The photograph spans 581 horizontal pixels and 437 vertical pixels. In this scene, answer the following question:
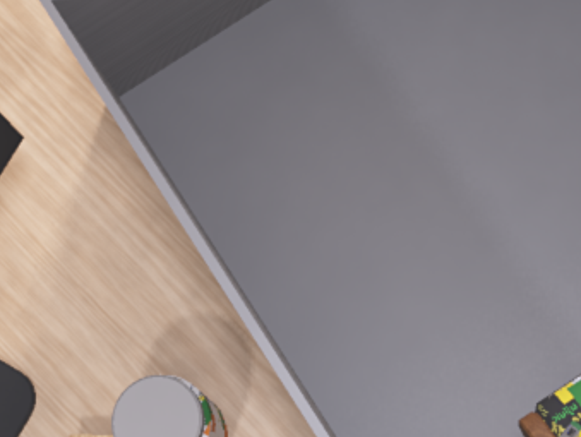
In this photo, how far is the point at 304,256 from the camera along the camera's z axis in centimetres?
135.7

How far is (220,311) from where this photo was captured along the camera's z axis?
1.358m

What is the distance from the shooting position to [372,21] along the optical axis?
1399 millimetres

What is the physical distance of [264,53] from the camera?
1403 millimetres

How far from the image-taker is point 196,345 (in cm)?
135.3

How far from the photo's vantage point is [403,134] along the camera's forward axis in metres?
1.371

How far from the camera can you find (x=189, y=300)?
4.471 feet

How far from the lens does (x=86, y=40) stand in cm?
128.7
